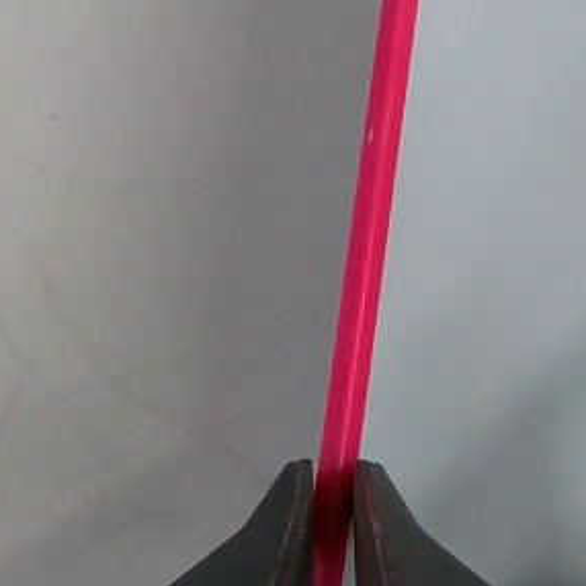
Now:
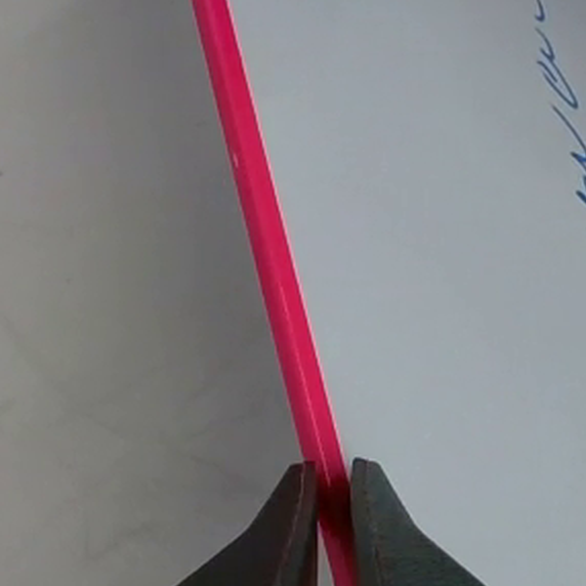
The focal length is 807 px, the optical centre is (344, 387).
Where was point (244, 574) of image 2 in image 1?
on the gripper
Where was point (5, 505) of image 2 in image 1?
[16, 468]
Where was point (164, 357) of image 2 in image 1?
[203, 339]
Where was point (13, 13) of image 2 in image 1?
out of view
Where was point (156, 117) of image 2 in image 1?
[227, 90]
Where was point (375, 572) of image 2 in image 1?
on the gripper
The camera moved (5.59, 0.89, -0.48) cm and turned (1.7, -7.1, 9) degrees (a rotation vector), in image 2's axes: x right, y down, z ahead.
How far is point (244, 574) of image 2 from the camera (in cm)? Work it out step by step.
Match in image 1: it moves with the camera, so can't triangulate
Estimated depth ≈ 9.1 cm
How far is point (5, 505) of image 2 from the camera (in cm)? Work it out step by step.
Match in image 1: (16, 468)
Lens distortion: small
With the camera's turn undone = (16, 468) rotated by (-1.7, 7.1, -9) degrees = (144, 529)
Parallax in x = 144 - 5 = 139 px
Pixels from centre = 144 - 344 = -200 px
Depth = (focal length × move right - pixels from centre × move ahead) / parallax = (807 × 5.59 - (-200) × (-0.48)) / 139 = (4511.13 - 96) / 139 = 4415.13 / 139 = 31.8 cm
